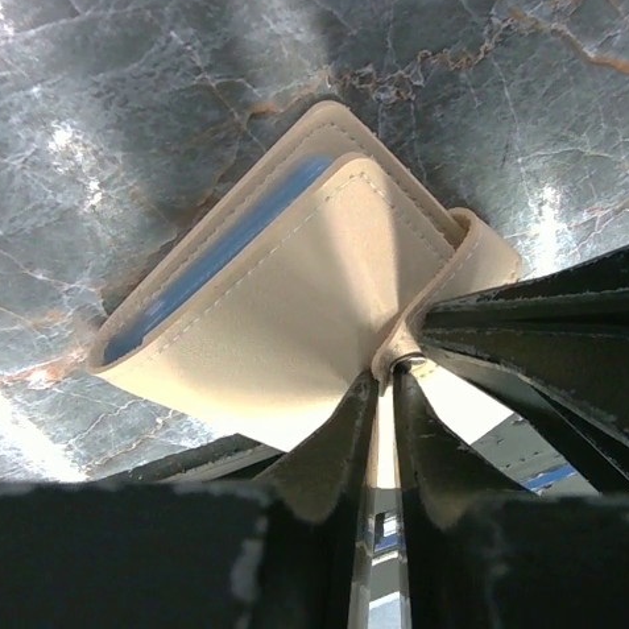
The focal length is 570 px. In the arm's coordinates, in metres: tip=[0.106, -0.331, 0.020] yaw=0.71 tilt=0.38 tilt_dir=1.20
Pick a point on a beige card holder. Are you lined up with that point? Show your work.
Beige card holder: pixel (301, 318)
Spot straight below the gripper: (365, 347)
Offset right in the image ≈ -0.019 m
Offset up in the image ≈ 0.027 m
Image right, in the arm's axes = (cos(yaw), sin(yaw)) = (cos(0.71), sin(0.71)) = (0.758, 0.652)
Image up, in the arm's axes = (-sin(yaw), cos(yaw)) = (-0.652, 0.758)
Move = offset right * image right + offset up * image up = -0.019 * (0.758, 0.652) + 0.027 * (-0.652, 0.758) = (-0.032, 0.008) m
New position = tip + move = (0.106, -0.331) + (-0.032, 0.008) = (0.074, -0.323) m
Distance to move = sqrt((-0.032)^2 + 0.008^2) = 0.033 m
Lined up (within 0.02 m)? 0.033 >= 0.02, so no
